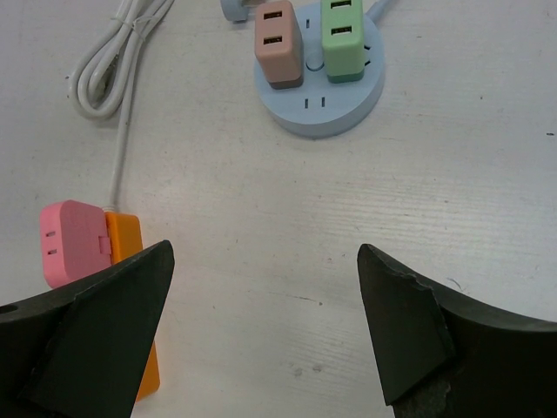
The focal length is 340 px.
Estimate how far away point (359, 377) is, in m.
0.248
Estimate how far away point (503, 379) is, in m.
0.057
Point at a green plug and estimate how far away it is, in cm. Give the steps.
Pixel: (341, 39)
Opposite edges: (321, 42), (363, 40)
Span in the image = √((363 − 321)² + (42 − 40)²) = 42 px
Real span ≈ 2.5 cm
Distance = focal length × real span / span in the image = 340 × 2.5 / 42 = 20.2 cm
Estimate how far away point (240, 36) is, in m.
0.313
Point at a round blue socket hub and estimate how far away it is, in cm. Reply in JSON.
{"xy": [321, 78], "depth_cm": 25.4}
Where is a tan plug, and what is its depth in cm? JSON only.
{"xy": [278, 44], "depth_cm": 21.8}
